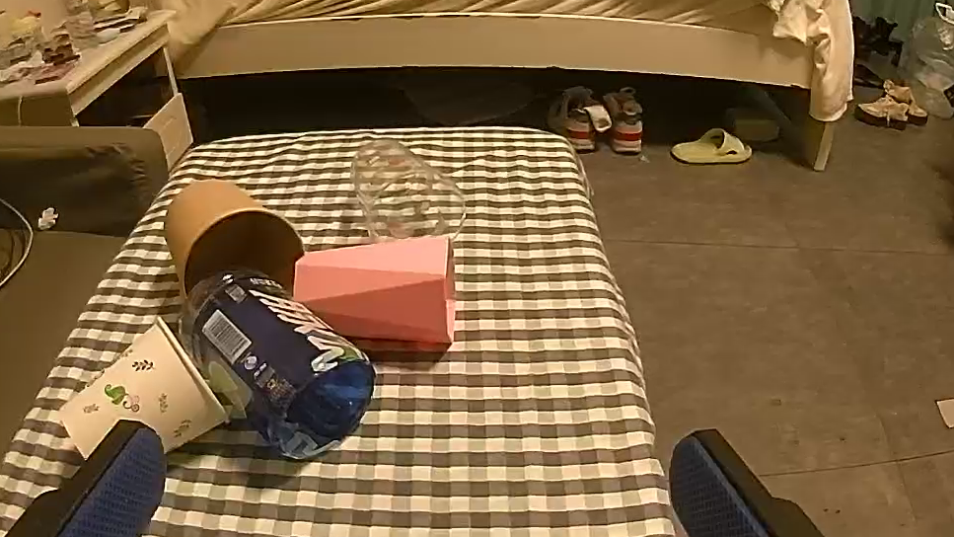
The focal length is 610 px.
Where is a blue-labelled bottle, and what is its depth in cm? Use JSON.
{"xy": [297, 381], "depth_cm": 28.5}
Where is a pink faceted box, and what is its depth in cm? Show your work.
Position in the image: (384, 287)
Opposite edges: (370, 243), (377, 339)
Apparent size = √((377 - 370)² + (339 - 243)²) = 96 px
Actual size ≈ 5.8 cm
Depth = focal length × actual size / apparent size = 610 × 5.8 / 96 = 36.9 cm
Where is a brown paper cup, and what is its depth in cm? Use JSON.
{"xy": [214, 225], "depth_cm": 36.1}
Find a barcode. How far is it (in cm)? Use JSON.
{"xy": [231, 341], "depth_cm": 31.2}
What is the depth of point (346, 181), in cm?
54.4
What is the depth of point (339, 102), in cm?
181.6
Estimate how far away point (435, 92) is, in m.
1.785
